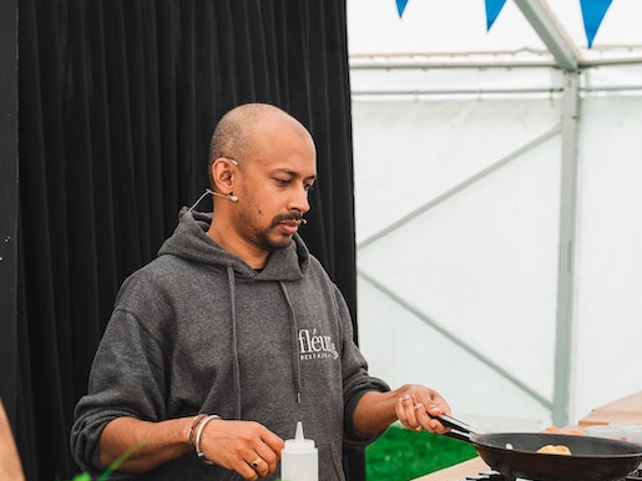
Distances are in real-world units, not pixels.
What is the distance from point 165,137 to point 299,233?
92 centimetres

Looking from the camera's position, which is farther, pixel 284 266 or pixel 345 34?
pixel 345 34

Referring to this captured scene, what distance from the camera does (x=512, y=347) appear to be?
7.64 metres

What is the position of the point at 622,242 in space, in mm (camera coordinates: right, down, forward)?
(1722, 11, 7182)

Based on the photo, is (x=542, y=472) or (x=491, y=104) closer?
(x=542, y=472)

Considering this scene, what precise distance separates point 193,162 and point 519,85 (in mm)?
3252

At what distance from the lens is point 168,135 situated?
4.44 metres

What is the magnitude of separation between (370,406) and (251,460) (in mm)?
775

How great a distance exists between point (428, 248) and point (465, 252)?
0.88 feet

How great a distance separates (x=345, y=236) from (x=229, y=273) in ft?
8.64

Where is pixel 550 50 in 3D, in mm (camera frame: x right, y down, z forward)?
(1244, -1030, 6865)

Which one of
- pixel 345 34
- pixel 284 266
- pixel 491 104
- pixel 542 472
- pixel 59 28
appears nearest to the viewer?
pixel 542 472

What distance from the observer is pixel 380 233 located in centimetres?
795

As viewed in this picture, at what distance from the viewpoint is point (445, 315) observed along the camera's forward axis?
7.85m

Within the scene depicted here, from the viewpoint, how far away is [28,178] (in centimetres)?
386

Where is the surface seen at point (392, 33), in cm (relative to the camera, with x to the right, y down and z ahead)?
(41, -119, 727)

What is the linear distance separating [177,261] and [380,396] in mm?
551

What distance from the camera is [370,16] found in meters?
7.16

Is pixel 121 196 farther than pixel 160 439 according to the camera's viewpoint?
Yes

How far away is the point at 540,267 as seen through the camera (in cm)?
751

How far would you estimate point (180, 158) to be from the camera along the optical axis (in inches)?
177

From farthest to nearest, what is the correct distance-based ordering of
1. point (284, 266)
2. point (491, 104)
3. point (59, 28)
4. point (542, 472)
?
point (491, 104) > point (59, 28) > point (284, 266) > point (542, 472)

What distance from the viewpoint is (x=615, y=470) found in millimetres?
2103
